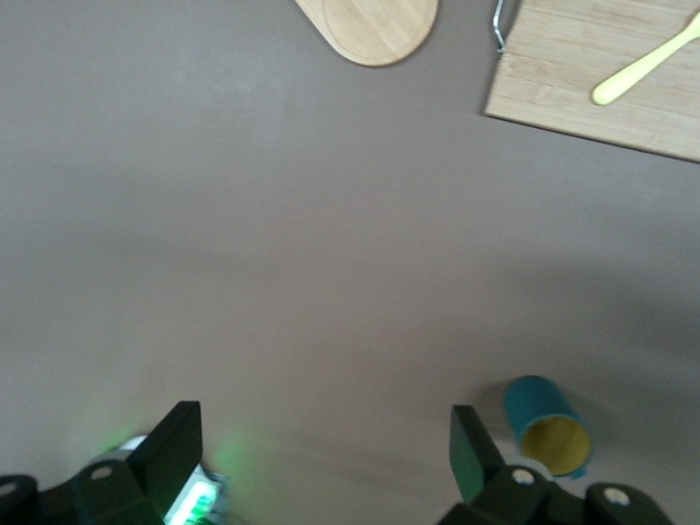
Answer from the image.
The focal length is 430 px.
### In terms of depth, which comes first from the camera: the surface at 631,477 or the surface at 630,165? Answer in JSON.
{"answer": "surface at 630,165"}

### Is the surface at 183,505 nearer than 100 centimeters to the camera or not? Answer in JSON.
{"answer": true}

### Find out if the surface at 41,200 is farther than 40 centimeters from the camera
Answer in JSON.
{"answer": true}

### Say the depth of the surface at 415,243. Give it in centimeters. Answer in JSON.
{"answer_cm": 53.5}

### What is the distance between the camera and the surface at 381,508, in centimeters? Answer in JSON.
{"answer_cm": 63.6}

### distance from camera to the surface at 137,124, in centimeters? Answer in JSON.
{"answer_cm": 54.6}

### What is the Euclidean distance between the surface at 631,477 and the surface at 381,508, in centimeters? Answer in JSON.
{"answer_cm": 35.2}

